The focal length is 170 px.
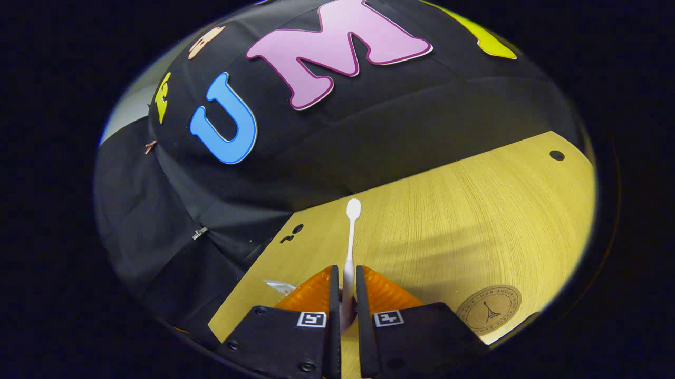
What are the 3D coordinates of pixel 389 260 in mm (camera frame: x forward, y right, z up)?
(271, 91, -135)

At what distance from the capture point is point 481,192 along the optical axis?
24.2 cm

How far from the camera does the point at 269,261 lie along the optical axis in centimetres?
54.3

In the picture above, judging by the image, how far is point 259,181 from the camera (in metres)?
0.587

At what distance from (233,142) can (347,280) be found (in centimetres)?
55.3

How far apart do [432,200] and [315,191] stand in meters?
0.392

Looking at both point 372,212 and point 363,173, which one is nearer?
point 372,212

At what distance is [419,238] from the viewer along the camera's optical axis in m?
0.267

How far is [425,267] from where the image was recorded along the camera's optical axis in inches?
8.30

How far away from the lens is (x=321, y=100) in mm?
345

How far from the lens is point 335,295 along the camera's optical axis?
9.2 cm

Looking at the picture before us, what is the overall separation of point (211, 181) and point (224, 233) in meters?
0.331

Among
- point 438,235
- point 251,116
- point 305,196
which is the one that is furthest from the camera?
point 305,196

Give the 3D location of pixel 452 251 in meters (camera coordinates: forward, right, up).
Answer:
(0.202, 0.173, -0.099)

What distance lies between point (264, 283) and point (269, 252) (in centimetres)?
17.6

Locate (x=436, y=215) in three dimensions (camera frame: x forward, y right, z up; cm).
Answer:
(28.3, 18.8, -4.6)

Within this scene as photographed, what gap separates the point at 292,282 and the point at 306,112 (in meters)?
0.494

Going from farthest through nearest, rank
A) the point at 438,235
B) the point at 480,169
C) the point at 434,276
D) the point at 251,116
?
the point at 251,116, the point at 480,169, the point at 438,235, the point at 434,276

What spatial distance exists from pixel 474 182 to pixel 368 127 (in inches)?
11.29

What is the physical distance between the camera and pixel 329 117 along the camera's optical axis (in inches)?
14.77

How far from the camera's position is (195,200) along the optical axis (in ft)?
2.100

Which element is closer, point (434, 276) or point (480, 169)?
point (434, 276)
